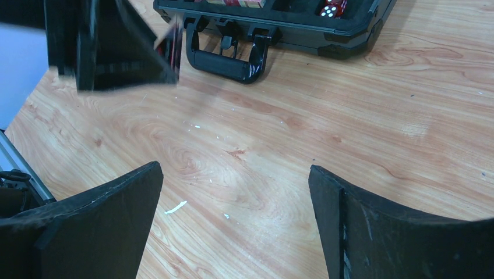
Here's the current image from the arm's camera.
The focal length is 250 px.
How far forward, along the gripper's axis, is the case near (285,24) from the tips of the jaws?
About 17.7 cm.
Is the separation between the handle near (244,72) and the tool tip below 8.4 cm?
No.
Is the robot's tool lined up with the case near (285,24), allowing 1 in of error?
No.
